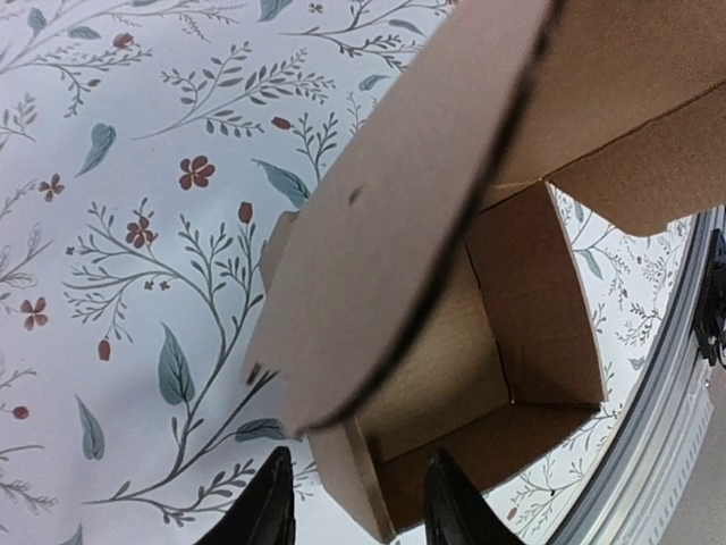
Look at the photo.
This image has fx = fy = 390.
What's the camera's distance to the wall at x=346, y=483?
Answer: 109 mm.
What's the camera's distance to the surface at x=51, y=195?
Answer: 130 mm.
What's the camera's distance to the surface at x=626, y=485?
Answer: 213 mm.
